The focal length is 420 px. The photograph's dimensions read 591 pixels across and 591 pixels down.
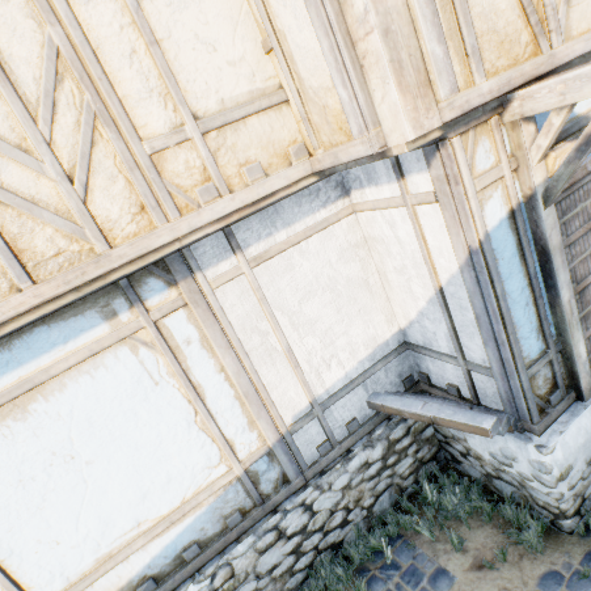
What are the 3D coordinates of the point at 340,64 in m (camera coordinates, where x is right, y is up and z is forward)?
(0.29, 1.48, 2.69)

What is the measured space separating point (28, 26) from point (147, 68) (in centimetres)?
70

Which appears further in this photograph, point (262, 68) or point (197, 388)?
point (197, 388)

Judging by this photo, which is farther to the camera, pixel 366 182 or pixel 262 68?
pixel 366 182

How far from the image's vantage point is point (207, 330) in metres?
4.00

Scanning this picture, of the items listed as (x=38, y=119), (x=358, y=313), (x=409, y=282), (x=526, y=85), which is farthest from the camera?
(x=358, y=313)

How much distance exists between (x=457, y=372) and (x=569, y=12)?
331 cm

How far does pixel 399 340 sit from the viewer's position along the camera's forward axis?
5.03 metres

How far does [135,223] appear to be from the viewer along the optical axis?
10.3 feet

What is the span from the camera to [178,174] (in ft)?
10.6

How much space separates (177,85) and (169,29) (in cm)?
39

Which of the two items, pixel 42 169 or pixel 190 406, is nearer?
pixel 42 169

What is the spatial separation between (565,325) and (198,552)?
13.6ft

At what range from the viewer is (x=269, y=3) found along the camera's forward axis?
3063 millimetres

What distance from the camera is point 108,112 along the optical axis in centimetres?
295

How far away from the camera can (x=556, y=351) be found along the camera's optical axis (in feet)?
12.5

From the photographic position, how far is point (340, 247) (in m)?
4.55

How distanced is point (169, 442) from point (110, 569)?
1215mm

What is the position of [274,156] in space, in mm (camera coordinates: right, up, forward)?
(-164, 1152, 3512)

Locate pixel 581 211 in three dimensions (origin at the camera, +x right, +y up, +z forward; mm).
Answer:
(2629, 770, 3717)

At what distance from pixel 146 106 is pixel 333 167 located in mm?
1426

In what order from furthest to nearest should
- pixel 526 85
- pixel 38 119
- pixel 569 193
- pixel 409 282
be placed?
1. pixel 409 282
2. pixel 569 193
3. pixel 526 85
4. pixel 38 119

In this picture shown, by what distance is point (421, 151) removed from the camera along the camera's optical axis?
3323mm
